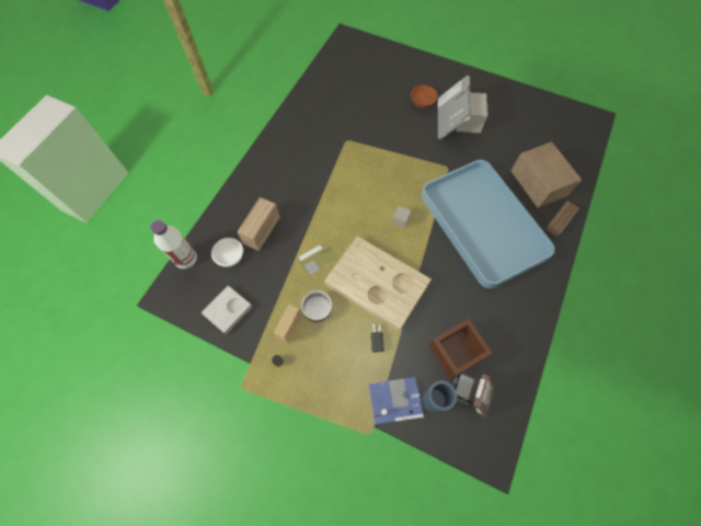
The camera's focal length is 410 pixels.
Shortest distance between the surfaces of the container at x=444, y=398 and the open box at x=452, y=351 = 3.0 centimeters
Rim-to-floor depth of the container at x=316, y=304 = 2.7 centimeters
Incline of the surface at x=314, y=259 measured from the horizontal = 0 deg
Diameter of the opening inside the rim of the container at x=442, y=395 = 4.3 centimeters
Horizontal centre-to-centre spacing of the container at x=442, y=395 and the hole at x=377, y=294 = 25.0 centimeters
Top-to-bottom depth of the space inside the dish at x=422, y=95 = 1.3 centimeters
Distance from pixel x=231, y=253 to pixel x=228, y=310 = 14.4 centimeters
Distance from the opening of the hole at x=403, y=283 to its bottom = 1.3 centimeters
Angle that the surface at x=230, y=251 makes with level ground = 0 deg
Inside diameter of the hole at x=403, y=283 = 5.1 centimeters
